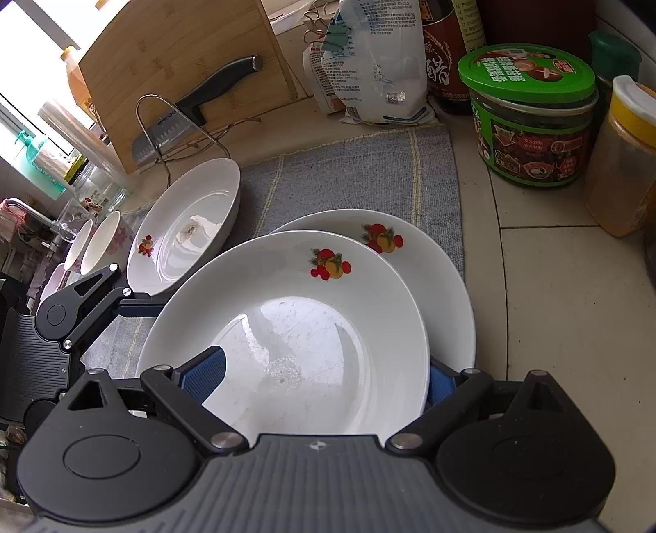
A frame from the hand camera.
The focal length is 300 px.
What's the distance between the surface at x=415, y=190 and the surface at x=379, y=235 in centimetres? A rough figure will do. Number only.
7
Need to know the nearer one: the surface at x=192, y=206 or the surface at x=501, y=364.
surface at x=501, y=364
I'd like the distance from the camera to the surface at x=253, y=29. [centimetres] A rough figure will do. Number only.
23
